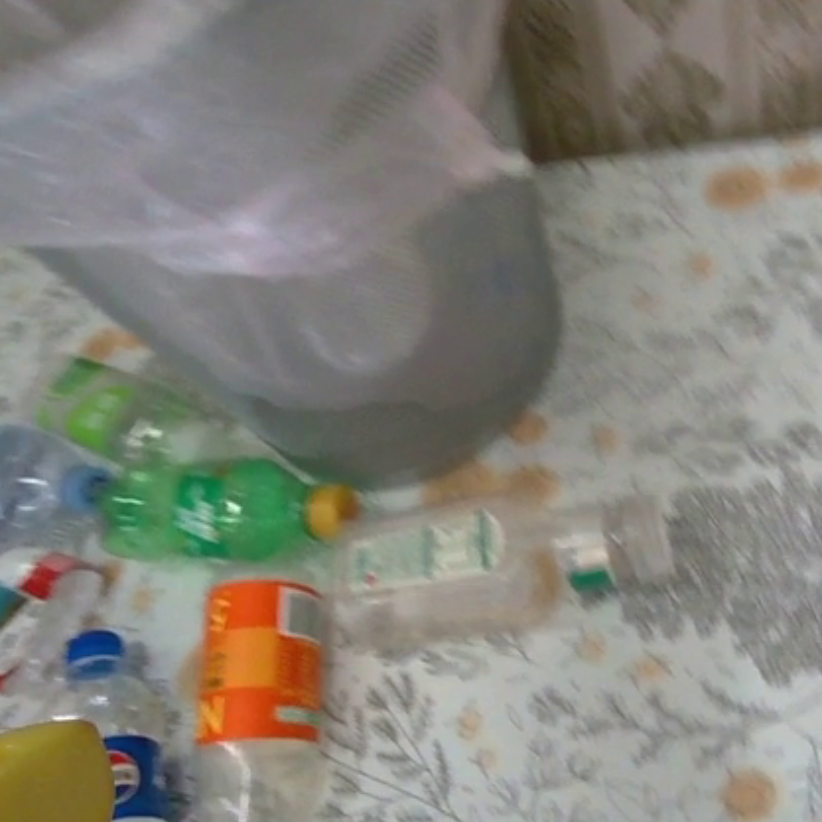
For someone being photographed and looking back at this camera, is the green bottle at (237, 509) on their left or right?
A. left B. right
B.
Starting at the small translucent white plastic bottle at (474, 568) in the picture, which horizontal direction leads away from the green bottle at (237, 509), left or right?
A. right B. left
A.
